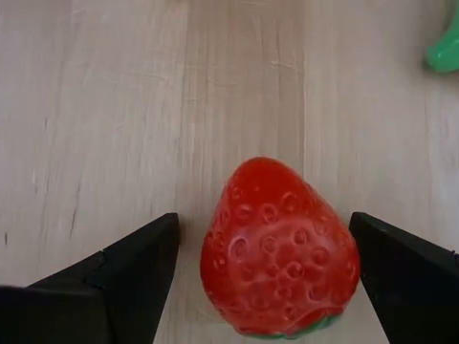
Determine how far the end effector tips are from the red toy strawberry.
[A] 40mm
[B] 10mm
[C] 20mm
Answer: A
